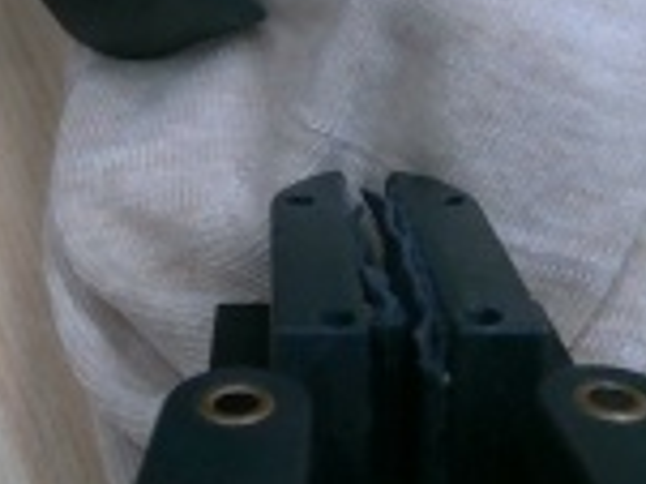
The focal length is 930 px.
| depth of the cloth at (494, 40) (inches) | 3.6 |
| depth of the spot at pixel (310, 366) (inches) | 2.7 |
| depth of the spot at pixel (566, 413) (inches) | 2.5 |
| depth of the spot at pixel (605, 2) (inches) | 3.6 |
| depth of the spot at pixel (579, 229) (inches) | 3.7 |
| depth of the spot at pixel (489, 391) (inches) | 2.8 |
